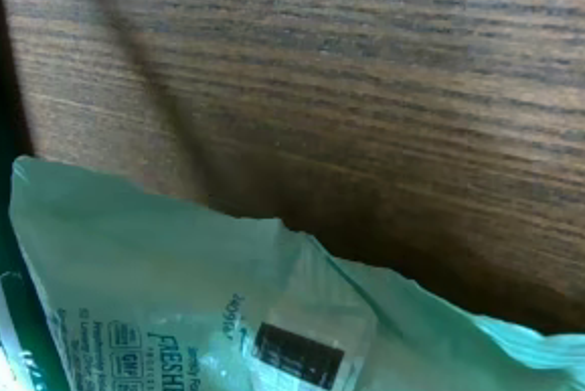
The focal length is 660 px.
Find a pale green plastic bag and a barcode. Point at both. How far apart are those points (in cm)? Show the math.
Pale green plastic bag: at (235, 337), depth ≈ 8.9 cm
Barcode: at (298, 355), depth ≈ 8.5 cm
Gap across the image ≈ 0.8 cm
Depth gap = 8.9 − 8.5 = 0.4 cm
Straight-line distance = √(gap across the image² + depth gap²) = √(0.8² + 0.4²) = 0.9 cm
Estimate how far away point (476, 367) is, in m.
0.078
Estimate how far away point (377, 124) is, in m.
0.091
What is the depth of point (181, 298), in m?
0.090
